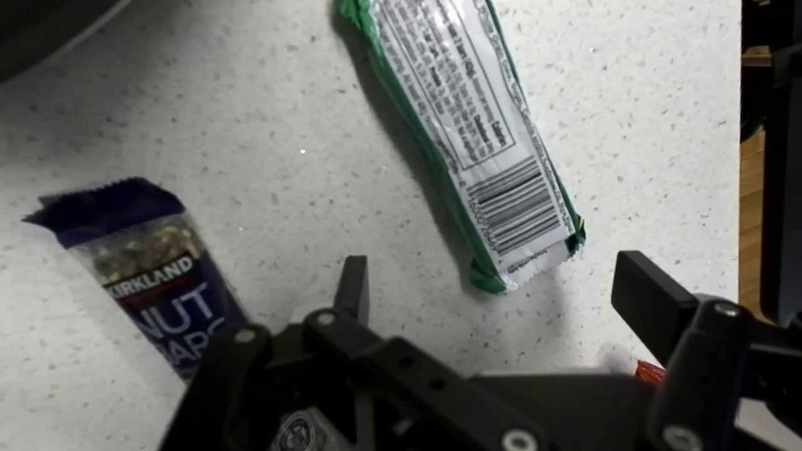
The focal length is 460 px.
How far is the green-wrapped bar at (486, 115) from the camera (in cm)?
14.4
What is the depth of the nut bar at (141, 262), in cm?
14.7
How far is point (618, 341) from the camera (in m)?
0.23
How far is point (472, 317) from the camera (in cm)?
20.5
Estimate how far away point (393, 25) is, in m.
0.13
